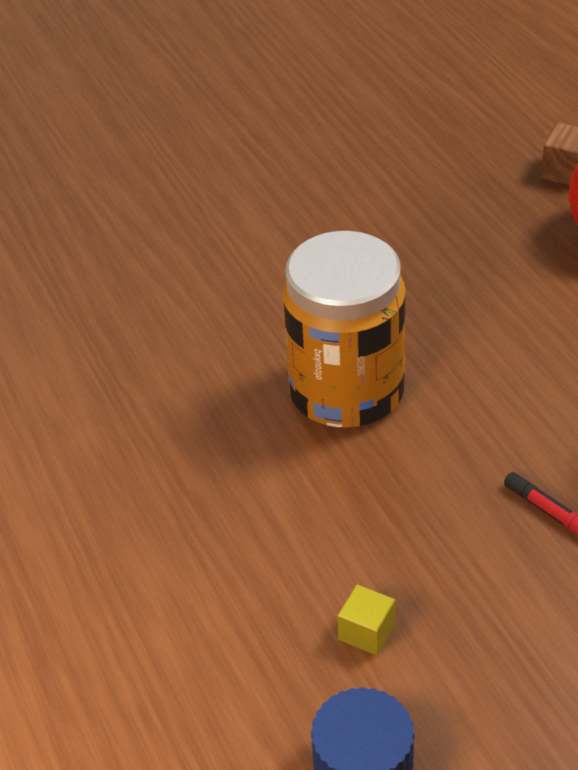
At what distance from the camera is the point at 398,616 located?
77.4 centimetres

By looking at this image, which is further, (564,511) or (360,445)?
(360,445)

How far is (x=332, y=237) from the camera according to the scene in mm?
842

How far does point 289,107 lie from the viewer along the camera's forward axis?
3.683 ft

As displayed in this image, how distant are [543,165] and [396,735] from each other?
1.616ft

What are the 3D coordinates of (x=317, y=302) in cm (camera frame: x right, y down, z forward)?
(1.6, -4.6, 80.5)

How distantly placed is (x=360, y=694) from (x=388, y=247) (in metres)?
0.267

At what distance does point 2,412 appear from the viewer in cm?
90.0

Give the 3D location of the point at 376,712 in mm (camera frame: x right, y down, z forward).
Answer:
(43, 159, 696)

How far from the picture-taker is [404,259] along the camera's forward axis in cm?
98.6

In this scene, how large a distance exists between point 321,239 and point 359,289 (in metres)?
0.050

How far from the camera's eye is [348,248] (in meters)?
0.834

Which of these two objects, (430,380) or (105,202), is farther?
(105,202)

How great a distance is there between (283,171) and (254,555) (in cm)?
36.1

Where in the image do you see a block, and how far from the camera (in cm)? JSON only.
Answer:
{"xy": [366, 619], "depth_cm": 74.6}

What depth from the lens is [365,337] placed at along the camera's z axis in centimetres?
81.7

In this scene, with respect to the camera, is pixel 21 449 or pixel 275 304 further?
pixel 275 304

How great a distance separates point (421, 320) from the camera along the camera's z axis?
3.086 ft
